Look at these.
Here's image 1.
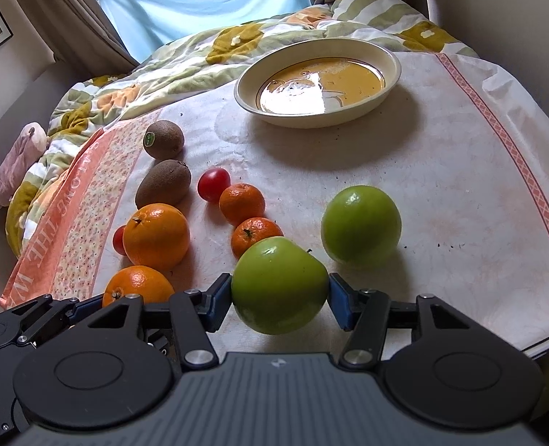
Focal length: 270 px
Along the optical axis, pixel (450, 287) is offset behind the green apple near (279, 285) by 1.4 inches.
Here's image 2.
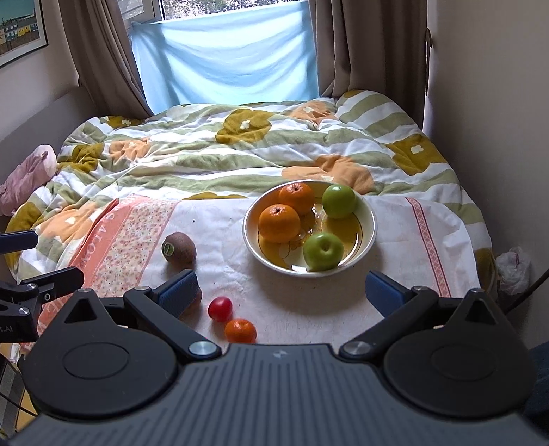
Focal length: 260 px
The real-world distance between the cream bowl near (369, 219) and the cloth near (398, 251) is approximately 2.7 inches.
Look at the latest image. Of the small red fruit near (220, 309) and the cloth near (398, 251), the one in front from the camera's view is the small red fruit.
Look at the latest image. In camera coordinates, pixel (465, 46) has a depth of 26.4 inches.
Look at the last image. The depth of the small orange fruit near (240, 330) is 11.1 inches.
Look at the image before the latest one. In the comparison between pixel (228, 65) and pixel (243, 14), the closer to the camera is pixel (228, 65).
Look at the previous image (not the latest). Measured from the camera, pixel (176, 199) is 10.2 inches away.
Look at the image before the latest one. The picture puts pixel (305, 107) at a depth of 11.1 inches.
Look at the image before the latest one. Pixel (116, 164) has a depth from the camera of 14.2 inches.
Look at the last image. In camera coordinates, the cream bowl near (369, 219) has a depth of 15.1 inches.
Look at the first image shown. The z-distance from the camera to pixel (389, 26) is 28.6 inches.
